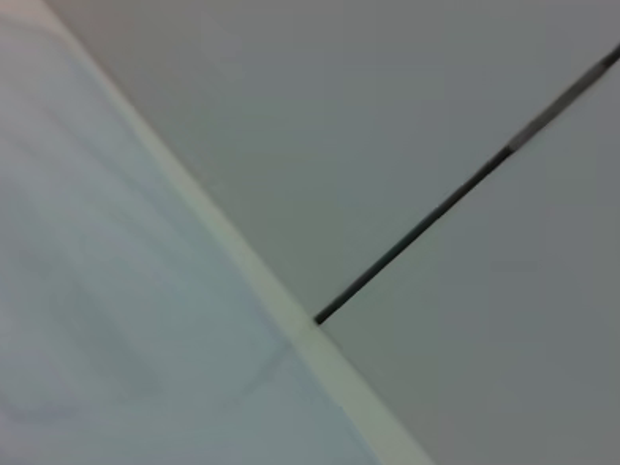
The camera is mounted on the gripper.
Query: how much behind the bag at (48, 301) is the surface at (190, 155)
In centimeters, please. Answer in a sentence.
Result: The surface at (190, 155) is 19 cm farther back.
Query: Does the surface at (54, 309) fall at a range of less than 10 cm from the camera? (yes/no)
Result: No
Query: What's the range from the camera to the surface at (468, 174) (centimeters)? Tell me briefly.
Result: Somewhere near 43 cm.
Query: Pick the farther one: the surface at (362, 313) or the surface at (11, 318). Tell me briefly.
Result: The surface at (362, 313).
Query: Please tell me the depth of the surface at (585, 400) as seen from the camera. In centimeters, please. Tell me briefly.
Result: About 42 cm.
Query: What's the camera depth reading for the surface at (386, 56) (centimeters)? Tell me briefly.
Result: Roughly 44 cm from the viewpoint.
